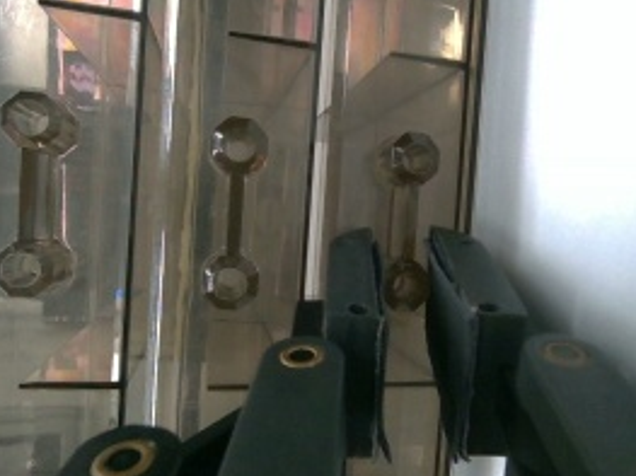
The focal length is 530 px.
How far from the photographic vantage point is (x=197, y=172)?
0.295 ft

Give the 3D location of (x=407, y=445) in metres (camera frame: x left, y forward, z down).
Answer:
(-0.018, 0.101, 0.041)

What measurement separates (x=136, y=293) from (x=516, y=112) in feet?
0.26

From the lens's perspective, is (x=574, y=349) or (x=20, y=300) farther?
(x=20, y=300)

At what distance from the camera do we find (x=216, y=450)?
63 millimetres

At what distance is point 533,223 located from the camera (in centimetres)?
9.4

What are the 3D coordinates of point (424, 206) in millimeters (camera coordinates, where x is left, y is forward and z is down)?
(-20, 99, -6)

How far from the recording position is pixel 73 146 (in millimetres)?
85

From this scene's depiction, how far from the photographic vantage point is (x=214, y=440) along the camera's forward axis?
2.50 inches

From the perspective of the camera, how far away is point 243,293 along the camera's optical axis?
0.290ft

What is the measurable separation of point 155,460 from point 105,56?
2.51 inches

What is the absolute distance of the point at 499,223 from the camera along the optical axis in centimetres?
9.7

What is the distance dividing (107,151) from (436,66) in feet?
0.20

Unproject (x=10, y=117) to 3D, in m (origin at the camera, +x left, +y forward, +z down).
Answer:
(0.044, 0.078, -0.018)

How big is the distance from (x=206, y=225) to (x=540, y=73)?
0.07 metres

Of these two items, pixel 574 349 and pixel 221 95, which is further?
pixel 221 95

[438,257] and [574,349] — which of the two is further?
[438,257]

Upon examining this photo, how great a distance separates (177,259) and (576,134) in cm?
7.0

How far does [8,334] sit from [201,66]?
54mm

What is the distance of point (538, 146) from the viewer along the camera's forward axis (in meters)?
0.09

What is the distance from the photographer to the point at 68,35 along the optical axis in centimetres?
8.6
